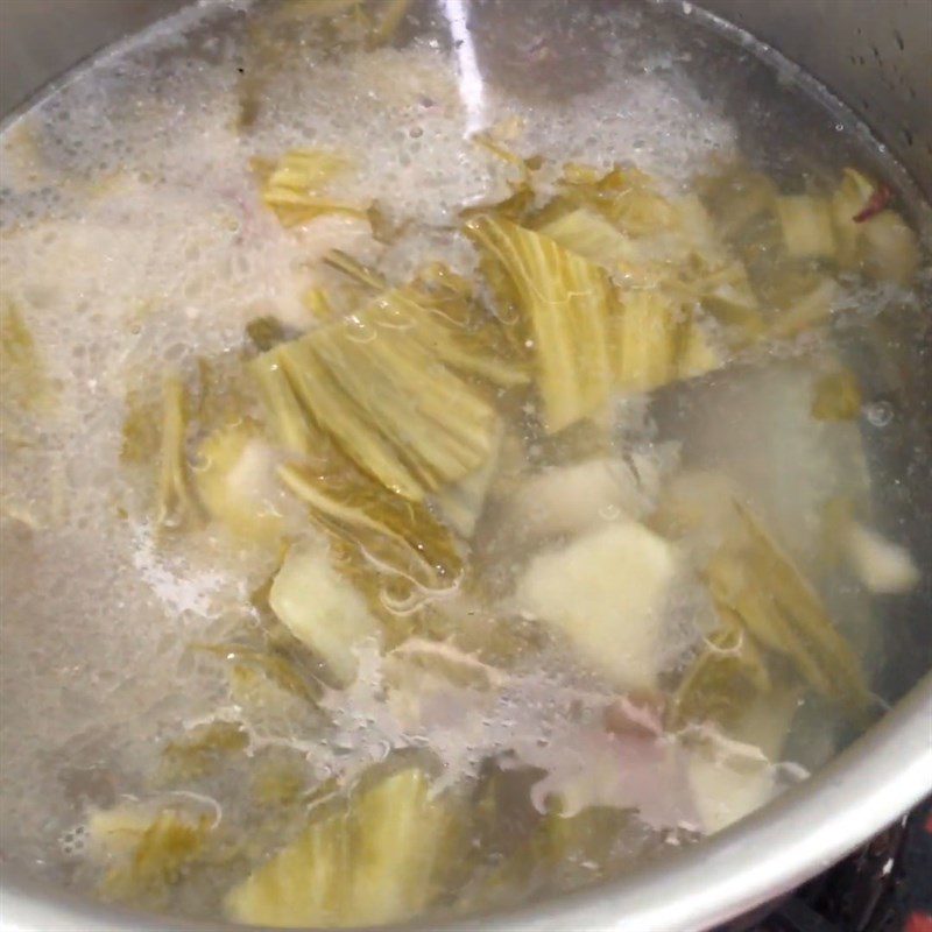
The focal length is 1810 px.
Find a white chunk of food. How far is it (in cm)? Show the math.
Pixel: (606, 599)
Edges: (573, 541), (655, 684)
Size in the image = √((655 - 573)² + (684 - 541)²) = 165 px
Real size ≈ 3.6 cm
Depth = focal length × real size / size in the image = 1810 × 3.6 / 165 = 39.5 cm
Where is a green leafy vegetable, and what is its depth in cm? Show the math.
Pixel: (382, 396)
Edges: (273, 350), (492, 450)
Size in the image = √((492 - 273)² + (450 - 350)²) = 241 px
Real size ≈ 5.6 cm
Depth = focal length × real size / size in the image = 1810 × 5.6 / 241 = 42.1 cm
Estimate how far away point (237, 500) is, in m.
0.411
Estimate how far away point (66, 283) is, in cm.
44.6
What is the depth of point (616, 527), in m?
0.405
